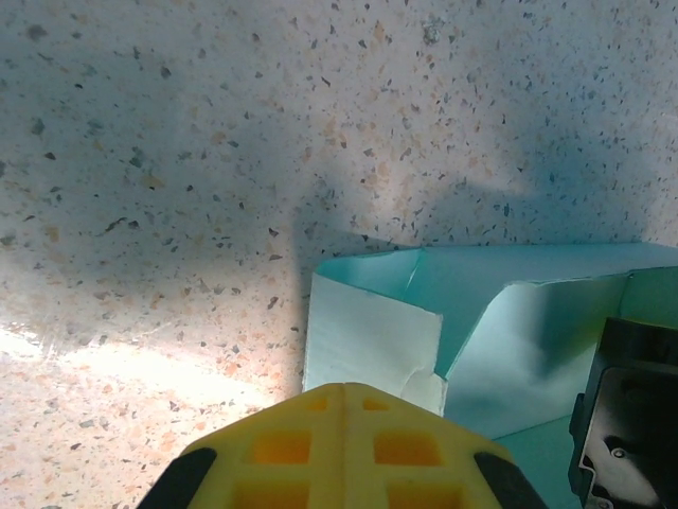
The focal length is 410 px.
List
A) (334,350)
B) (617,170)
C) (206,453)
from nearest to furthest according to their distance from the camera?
(206,453) → (334,350) → (617,170)

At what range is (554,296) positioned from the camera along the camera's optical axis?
18.8 cm

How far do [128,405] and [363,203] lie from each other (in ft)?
0.29

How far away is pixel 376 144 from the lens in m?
0.12

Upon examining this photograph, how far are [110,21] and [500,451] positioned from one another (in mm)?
111

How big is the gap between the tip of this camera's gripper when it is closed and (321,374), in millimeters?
36

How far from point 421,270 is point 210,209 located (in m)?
0.07

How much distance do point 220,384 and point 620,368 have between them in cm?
13.1

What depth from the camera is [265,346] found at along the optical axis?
0.421 feet

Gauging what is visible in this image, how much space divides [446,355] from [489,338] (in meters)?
0.08

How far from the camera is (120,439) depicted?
116mm

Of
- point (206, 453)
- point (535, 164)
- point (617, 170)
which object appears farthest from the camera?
point (617, 170)

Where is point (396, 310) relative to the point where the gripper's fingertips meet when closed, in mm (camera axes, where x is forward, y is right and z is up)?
(16, 14, 19)

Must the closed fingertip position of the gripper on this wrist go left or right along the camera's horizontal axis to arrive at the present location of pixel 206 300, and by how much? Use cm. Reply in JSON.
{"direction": "left", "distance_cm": 3.8}

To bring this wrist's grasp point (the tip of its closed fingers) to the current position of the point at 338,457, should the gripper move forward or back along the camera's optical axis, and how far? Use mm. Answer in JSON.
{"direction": "back", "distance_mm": 32}

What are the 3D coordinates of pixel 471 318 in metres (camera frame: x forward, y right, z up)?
(0.114, 0.037, -0.018)

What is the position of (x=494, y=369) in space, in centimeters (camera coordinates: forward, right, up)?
(18.5, 7.0, -5.2)

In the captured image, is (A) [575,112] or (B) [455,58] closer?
(B) [455,58]

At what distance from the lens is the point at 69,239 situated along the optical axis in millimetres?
96

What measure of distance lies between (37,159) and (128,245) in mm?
26

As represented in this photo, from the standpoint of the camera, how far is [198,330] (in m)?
0.12

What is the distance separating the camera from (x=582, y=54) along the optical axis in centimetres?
15.3

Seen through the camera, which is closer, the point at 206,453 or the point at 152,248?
the point at 206,453

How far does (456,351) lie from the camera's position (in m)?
0.11

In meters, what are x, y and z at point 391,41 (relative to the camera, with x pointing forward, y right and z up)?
(0.117, 0.015, 0.061)

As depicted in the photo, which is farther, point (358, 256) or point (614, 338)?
point (614, 338)

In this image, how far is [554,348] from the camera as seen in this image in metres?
0.20
